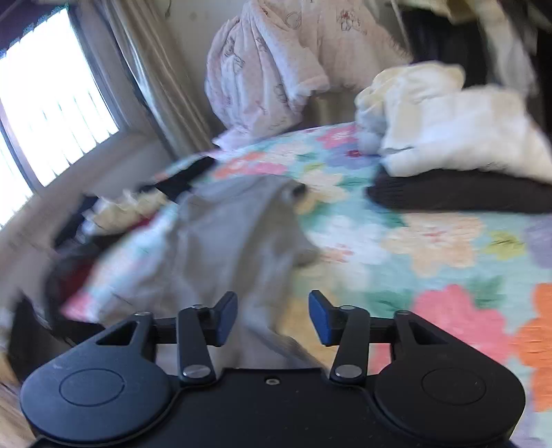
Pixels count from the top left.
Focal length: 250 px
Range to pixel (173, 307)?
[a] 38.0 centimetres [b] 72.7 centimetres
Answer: [a]
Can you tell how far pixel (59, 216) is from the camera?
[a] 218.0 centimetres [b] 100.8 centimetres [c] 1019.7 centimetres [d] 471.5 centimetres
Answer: [b]
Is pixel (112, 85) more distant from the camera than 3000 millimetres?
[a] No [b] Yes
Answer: [a]
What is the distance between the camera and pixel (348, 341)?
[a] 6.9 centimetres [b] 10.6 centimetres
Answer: [a]
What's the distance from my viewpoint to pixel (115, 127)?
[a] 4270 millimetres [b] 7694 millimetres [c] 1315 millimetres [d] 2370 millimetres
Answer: [c]
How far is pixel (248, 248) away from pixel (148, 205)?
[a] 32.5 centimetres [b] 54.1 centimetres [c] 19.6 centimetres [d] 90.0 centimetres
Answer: [b]
